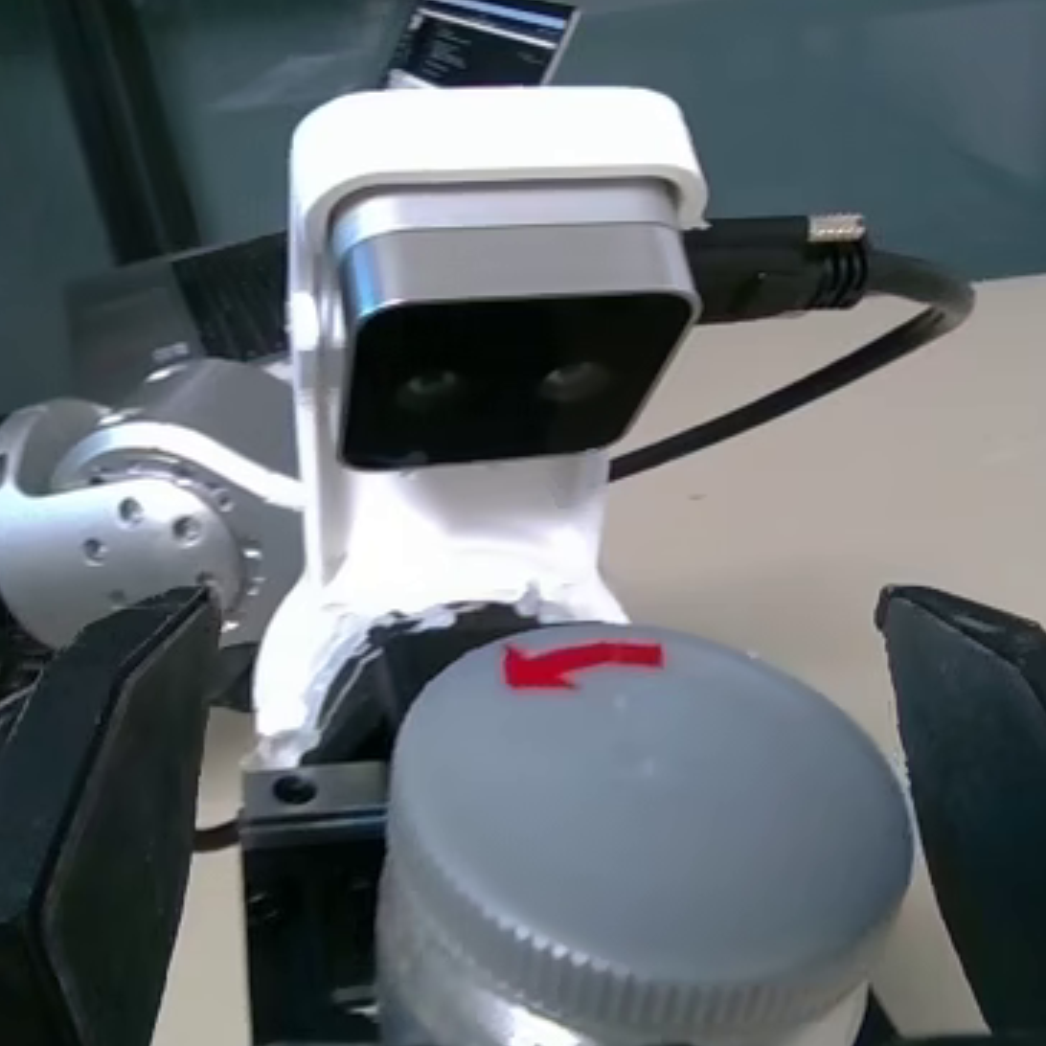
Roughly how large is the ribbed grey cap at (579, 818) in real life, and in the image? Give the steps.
Physical size ≈ 4.7 cm
Endpoints: (391, 782), (905, 881)
Size in the image = √((905 - 391)² + (881 - 782)²) = 523 px
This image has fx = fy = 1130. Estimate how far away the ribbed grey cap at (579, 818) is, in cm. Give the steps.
Distance = focal length × physical size / size in the image = 1130 × 4.7 / 523 = 10.2 cm
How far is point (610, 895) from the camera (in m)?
0.095
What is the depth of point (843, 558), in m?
0.462
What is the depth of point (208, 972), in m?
0.336
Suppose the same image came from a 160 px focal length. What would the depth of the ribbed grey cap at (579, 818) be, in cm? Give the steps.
Distance = focal length × physical size / size in the image = 160 × 4.7 / 523 = 1.4 cm
